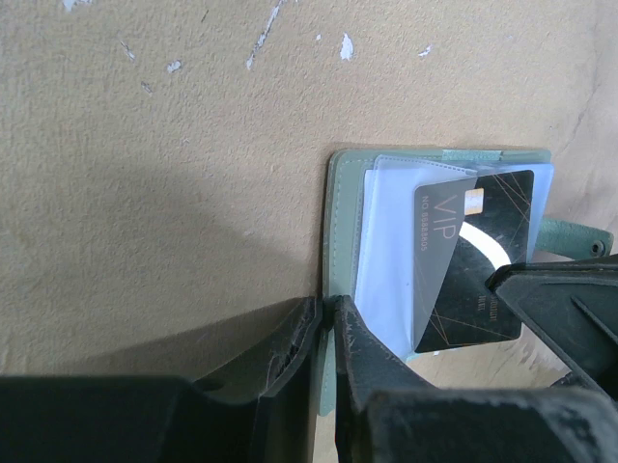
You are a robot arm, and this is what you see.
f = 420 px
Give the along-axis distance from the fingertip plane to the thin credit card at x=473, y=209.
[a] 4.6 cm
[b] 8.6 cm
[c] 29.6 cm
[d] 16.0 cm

a

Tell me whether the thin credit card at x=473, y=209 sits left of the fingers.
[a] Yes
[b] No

b

